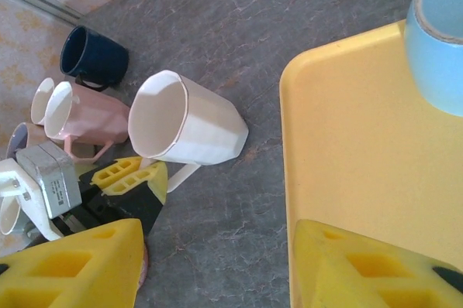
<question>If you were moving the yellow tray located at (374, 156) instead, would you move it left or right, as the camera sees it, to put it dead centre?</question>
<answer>Left</answer>
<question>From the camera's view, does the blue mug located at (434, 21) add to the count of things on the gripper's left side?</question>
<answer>No</answer>
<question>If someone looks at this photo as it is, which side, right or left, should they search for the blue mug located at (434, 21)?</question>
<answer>Right</answer>
